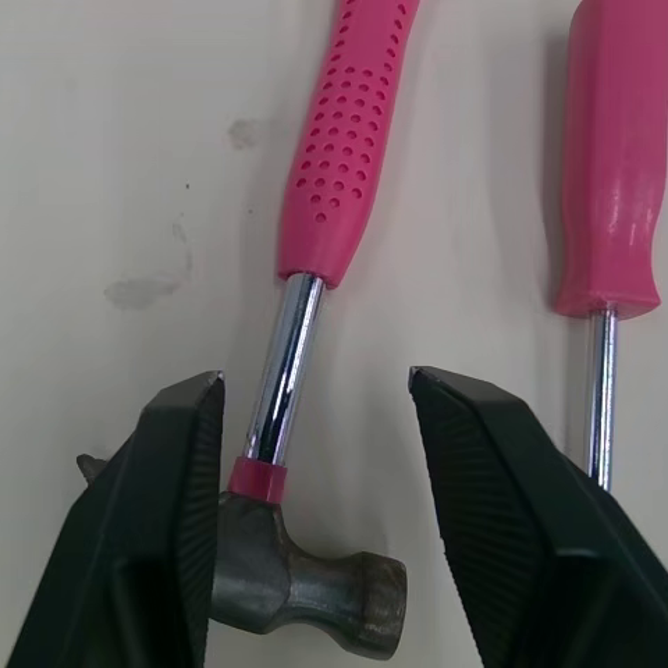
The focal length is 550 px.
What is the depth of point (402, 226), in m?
0.132
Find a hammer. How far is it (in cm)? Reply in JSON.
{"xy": [272, 585], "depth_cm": 9.9}
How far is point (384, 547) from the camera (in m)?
0.111
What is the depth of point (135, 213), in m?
0.135
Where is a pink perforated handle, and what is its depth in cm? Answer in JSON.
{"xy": [334, 177], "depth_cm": 12.7}
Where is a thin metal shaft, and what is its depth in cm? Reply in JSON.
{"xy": [294, 333], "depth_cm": 11.9}
